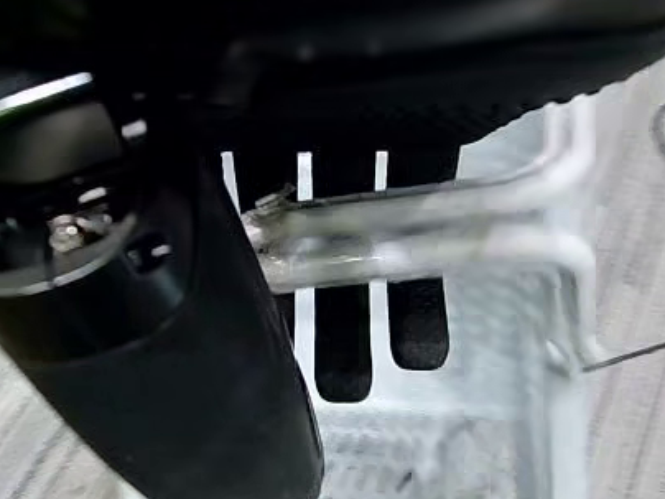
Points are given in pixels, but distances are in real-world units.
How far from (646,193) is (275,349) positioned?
832 mm

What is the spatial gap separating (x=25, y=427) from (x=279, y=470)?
704 mm

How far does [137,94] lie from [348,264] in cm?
5.8

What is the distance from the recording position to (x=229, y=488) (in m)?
0.070

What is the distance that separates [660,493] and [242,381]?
2.252 feet

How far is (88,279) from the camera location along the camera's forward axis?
4.8 cm

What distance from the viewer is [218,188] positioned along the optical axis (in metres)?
0.061

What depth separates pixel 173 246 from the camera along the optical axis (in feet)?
0.174

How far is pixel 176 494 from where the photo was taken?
0.069 metres

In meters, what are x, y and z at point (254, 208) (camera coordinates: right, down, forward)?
(-0.017, -0.009, 0.106)

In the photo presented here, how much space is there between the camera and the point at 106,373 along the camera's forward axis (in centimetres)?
5.3

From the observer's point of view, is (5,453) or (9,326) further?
(5,453)

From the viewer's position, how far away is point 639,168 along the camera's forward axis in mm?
775

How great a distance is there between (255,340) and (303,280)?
0.040 meters

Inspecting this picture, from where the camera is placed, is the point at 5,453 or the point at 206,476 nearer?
the point at 206,476

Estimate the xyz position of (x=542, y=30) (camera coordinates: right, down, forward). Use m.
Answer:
(0.020, -0.021, 0.053)

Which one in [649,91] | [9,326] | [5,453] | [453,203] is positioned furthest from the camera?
[649,91]

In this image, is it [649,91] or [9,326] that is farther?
[649,91]

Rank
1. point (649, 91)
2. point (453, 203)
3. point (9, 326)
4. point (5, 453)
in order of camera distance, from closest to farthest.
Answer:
1. point (9, 326)
2. point (453, 203)
3. point (5, 453)
4. point (649, 91)

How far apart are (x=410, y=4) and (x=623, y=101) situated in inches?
36.29

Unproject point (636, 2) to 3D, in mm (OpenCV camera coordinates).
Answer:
(29, -23, 52)

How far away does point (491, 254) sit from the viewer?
13.5 centimetres

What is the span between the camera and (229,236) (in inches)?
2.39
